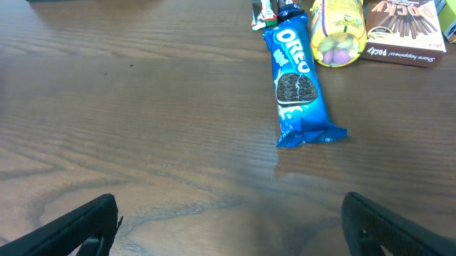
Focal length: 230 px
1. How far is the yellow packet laterally from where the fingertips are? No need to be exact.
right 114 mm
2. Which is closer to the gripper's fingertips, the blue Oreo pack or the Pocky box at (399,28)?
the blue Oreo pack
3. Advance the TCP 100 mm along its approach direction: would it remain short of the yellow packet? Write 1 for yes and 0 for no.
1
